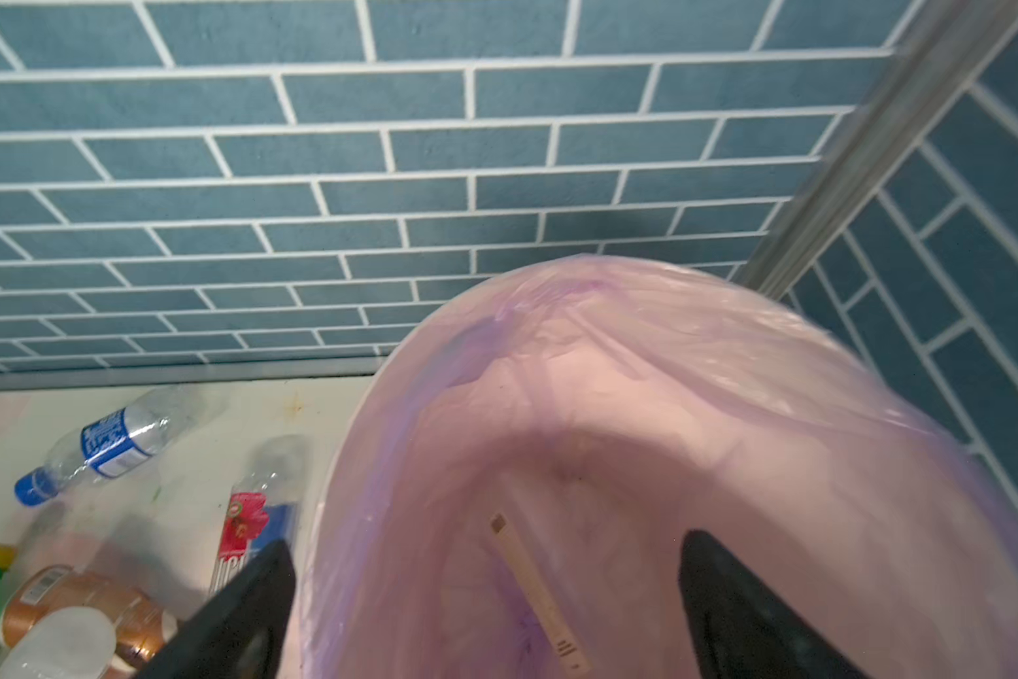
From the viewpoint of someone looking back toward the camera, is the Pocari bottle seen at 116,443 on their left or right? right
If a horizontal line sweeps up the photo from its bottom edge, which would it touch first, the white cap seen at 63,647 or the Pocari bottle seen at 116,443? the white cap
